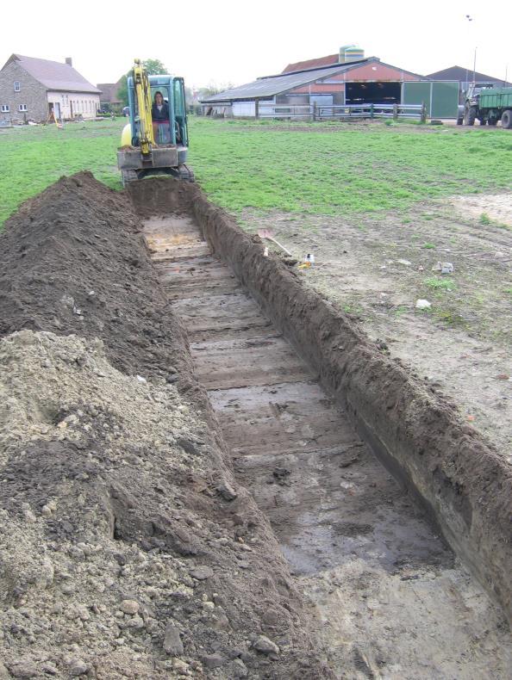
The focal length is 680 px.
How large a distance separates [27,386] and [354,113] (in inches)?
1632

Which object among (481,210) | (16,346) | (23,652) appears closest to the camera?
(23,652)

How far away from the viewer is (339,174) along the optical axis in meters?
18.8

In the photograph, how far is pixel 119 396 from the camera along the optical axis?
5770mm

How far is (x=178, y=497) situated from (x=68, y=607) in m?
1.39

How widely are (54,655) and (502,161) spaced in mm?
19907

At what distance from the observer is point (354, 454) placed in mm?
6457

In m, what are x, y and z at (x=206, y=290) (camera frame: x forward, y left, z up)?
(11.21, 0.81, 0.81)

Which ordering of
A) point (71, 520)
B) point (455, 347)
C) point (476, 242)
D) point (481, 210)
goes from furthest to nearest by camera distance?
1. point (481, 210)
2. point (476, 242)
3. point (455, 347)
4. point (71, 520)

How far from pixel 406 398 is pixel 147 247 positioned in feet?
27.5

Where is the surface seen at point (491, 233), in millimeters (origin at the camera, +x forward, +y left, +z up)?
(12148, -4187, 1890)

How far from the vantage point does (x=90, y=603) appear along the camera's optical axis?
11.2 ft

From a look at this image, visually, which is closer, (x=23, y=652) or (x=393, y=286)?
(x=23, y=652)

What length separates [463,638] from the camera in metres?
4.30

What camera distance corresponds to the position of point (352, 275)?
985 cm

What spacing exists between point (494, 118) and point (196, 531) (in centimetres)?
3497

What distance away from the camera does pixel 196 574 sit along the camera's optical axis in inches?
151

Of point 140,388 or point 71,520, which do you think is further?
point 140,388

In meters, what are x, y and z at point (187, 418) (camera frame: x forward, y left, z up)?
(5.96, 0.60, -0.69)

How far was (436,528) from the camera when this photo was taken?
5320 millimetres

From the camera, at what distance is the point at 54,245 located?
9.03 m

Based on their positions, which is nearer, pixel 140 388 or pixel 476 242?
pixel 140 388

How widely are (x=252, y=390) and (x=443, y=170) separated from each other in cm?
1367
